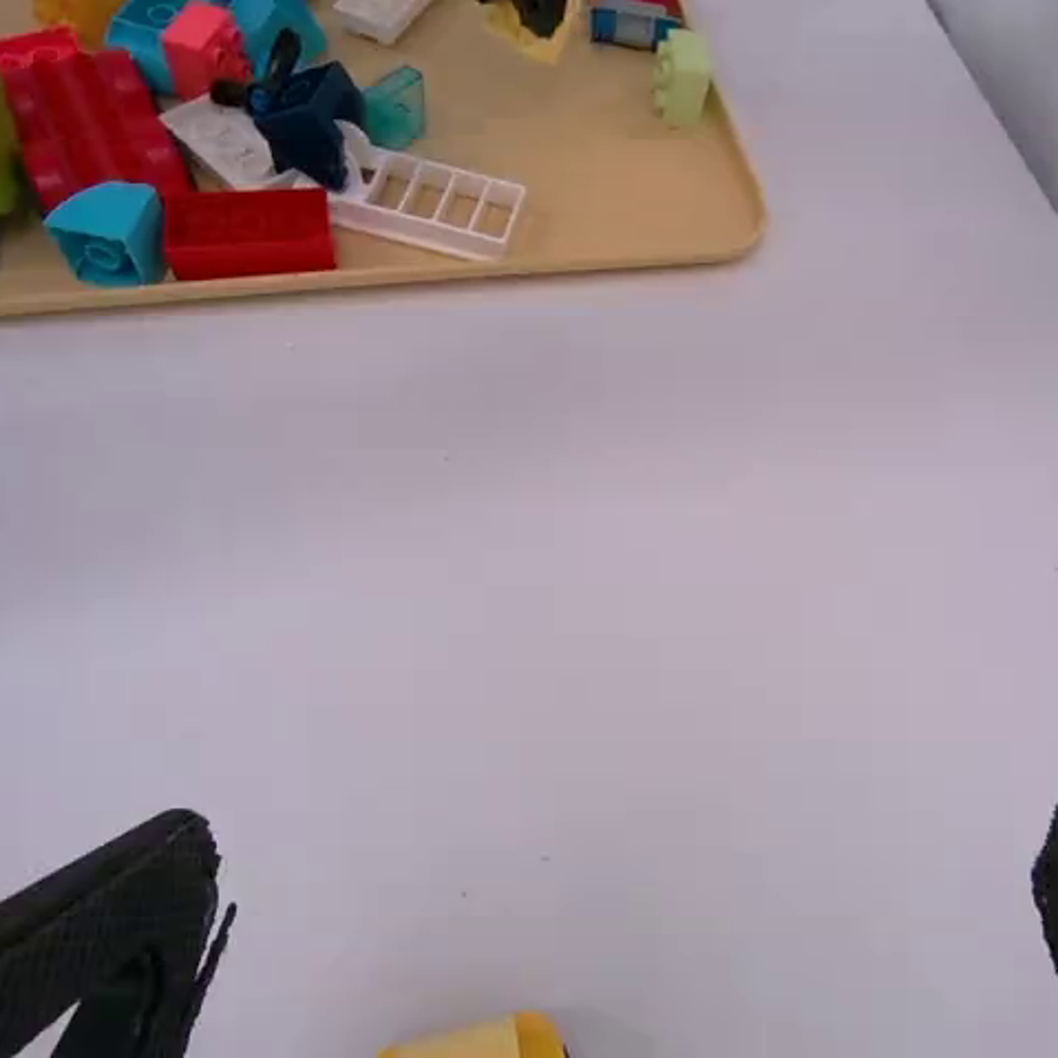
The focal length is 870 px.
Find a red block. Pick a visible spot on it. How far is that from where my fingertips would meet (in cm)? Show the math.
Where the fingertips would meet: at (634, 855), depth ≈ 9.5 cm
Red block: at (252, 235), depth ≈ 34.9 cm
Forward = object depth − fingertip depth = 34.9 − 9.5 = 25.4 cm
Right of the fingertips ≈ -15.3 cm
Down from the fingertips ≈ -15.8 cm
Distance = √(forward² + right² + down²) = √(25.4² + (-15.3)² + (-15.8)²) = 33.6 cm
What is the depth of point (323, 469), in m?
0.335
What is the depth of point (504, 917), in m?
0.272
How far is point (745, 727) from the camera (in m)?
0.312
